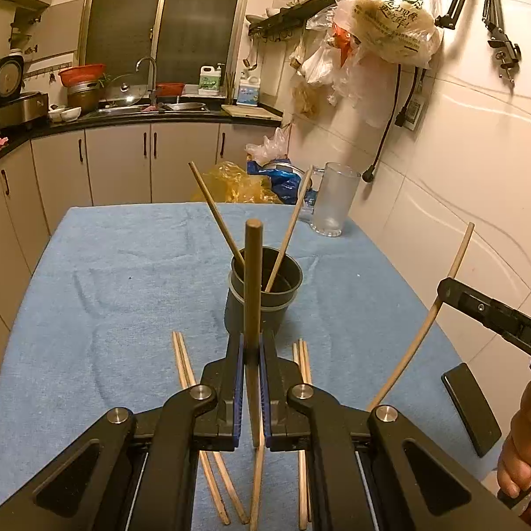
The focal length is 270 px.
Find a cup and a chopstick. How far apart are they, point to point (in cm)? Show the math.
Cup: pixel (340, 181), depth ≈ 50.6 cm
Chopstick: pixel (437, 304), depth ≈ 16.7 cm
Offset across the image ≈ 20.8 cm
Depth offset = 50.6 - 16.7 = 33.9 cm
Straight-line distance = √(offset across the image² + depth offset²) = √(20.8² + 33.9²) = 39.8 cm
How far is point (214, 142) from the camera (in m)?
1.32
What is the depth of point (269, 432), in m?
0.07
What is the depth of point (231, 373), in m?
0.09
